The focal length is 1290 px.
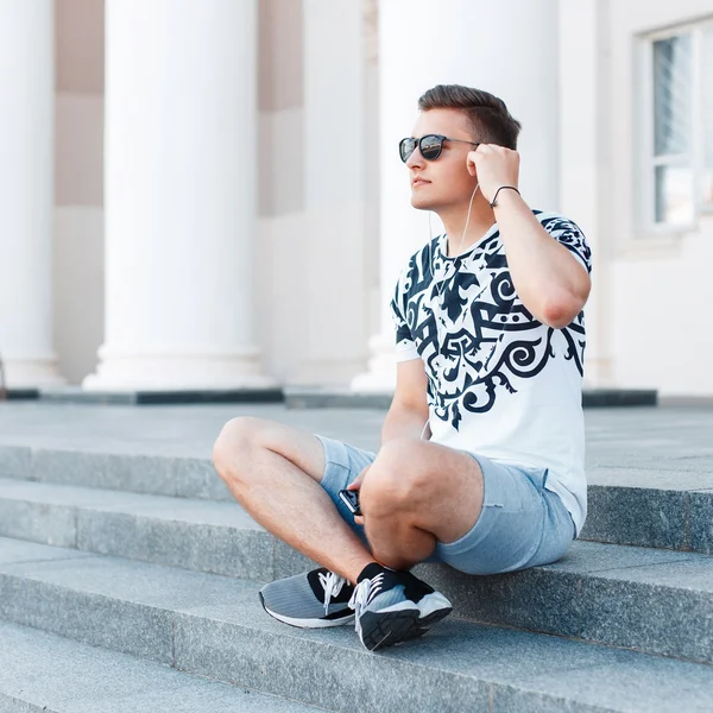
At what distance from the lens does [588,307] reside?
16938mm

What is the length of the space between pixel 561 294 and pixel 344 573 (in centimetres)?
115

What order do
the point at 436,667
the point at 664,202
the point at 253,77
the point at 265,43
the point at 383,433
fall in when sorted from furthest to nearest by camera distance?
the point at 265,43 > the point at 664,202 > the point at 253,77 > the point at 383,433 > the point at 436,667

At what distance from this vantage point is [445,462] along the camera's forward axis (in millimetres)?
3924

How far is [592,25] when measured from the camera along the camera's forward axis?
55.7ft

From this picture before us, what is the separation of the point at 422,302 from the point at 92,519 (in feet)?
9.31

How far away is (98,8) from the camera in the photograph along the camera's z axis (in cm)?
2178

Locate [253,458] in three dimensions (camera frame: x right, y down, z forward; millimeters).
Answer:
(-362, 358, 4562)

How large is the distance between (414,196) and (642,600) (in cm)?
155

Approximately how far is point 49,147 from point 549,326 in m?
14.3

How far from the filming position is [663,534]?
4.77 meters

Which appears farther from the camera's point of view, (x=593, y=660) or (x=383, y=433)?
(x=383, y=433)

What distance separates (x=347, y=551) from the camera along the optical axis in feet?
14.0

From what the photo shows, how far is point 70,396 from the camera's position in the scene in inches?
597

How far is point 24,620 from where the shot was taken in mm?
5906

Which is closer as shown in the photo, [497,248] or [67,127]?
[497,248]

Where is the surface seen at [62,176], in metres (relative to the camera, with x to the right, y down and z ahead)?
(-4.94, -3.02, 21.73)

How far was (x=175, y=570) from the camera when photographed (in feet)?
19.7

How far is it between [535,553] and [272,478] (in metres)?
0.94

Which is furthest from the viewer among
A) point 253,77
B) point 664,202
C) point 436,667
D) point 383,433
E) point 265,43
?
point 265,43

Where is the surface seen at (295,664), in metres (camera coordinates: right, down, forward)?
(-0.21, 1.03, 4.34)

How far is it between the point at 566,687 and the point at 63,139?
19.4 m

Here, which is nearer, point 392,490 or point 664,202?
point 392,490
